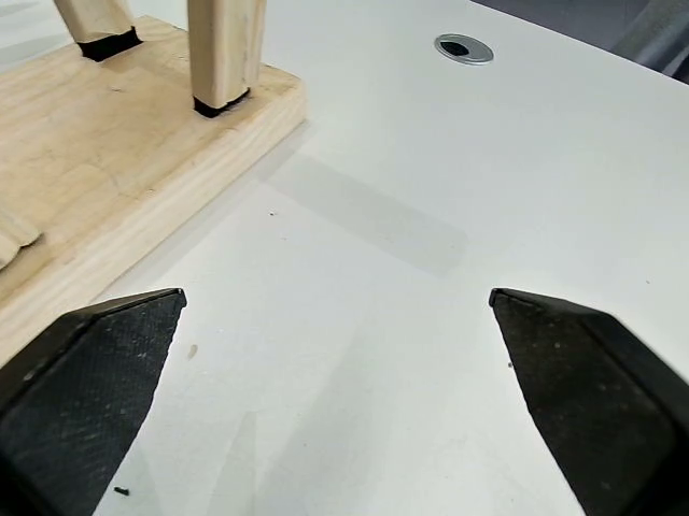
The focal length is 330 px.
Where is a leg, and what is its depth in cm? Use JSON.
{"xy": [226, 27], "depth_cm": 14.0}
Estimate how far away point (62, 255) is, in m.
0.13
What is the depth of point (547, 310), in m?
0.07
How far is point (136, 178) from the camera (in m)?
0.15
